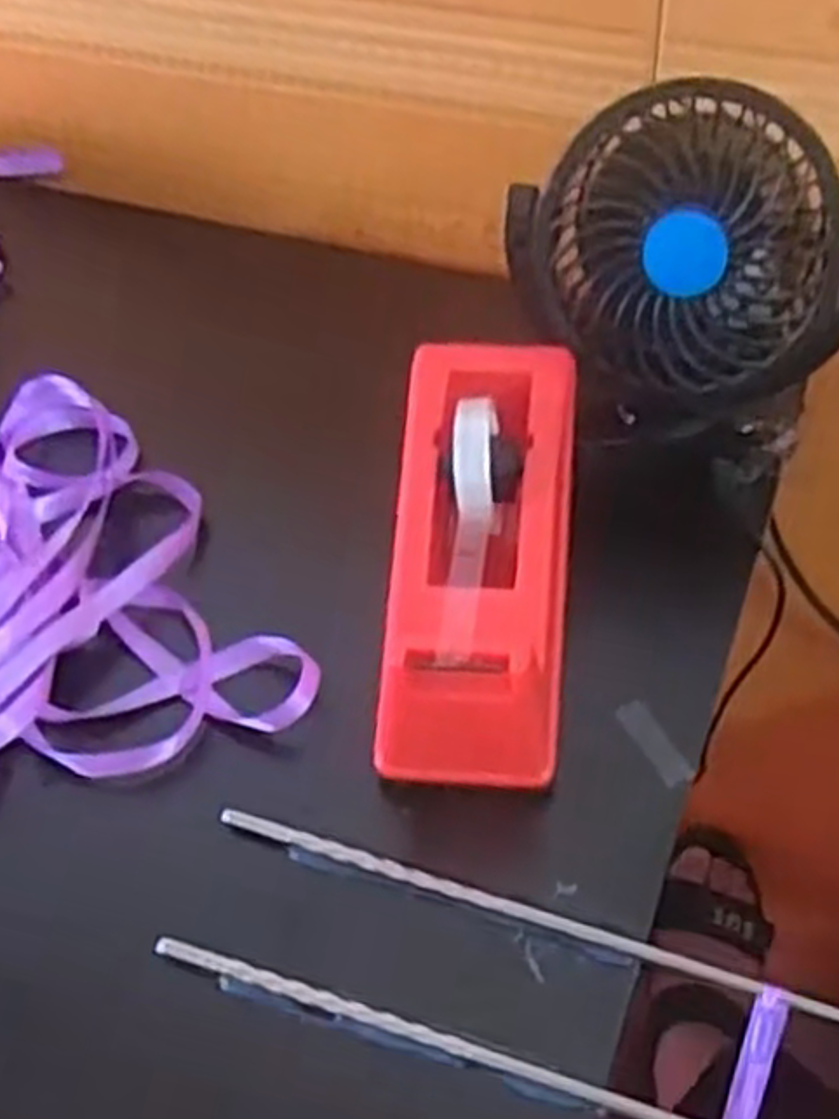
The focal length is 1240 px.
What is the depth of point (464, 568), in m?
0.404
